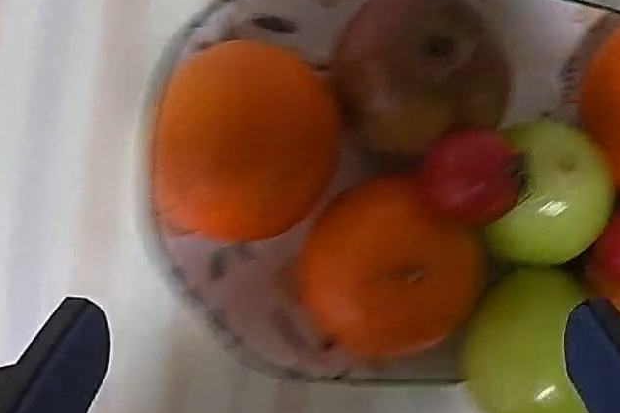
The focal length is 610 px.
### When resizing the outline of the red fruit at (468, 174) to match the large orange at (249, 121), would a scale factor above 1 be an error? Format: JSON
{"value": "no"}

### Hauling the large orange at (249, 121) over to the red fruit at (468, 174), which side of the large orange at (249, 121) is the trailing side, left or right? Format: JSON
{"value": "left"}

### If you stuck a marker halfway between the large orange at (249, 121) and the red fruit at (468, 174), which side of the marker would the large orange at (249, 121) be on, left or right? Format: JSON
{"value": "left"}

